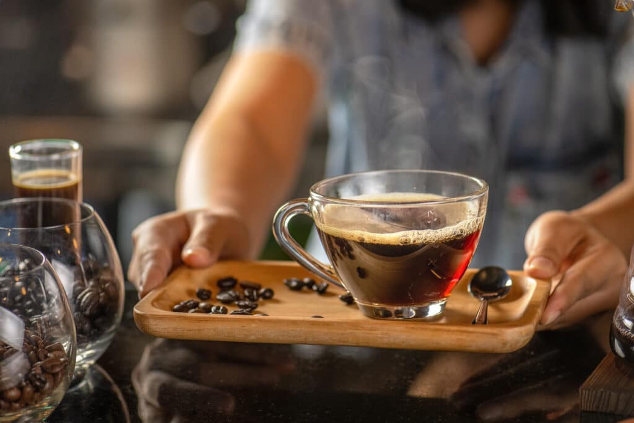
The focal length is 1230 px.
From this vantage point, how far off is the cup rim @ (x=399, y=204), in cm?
The camera is separated from the cup rim @ (x=399, y=204) by 64.3 centimetres.
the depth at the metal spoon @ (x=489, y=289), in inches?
Looking through the camera, the metal spoon @ (x=489, y=289) is about 27.4 inches away.
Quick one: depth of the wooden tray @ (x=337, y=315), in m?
In this image, the depth of the wooden tray @ (x=337, y=315) is roughly 0.680 metres.
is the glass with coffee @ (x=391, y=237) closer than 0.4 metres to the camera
No
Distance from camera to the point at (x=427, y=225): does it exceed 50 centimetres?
Yes
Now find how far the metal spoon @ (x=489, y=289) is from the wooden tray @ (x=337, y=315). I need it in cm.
Between the wooden tray @ (x=337, y=315) and the metal spoon @ (x=489, y=289), the distance is 8.8 centimetres.
